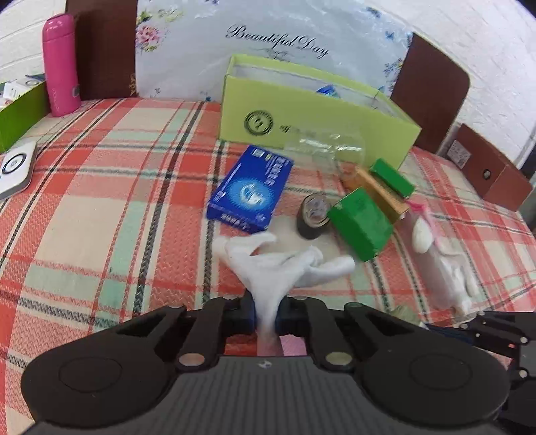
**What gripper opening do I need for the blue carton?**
approx. 0.055 metres

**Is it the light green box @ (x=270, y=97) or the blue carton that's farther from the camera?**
the light green box

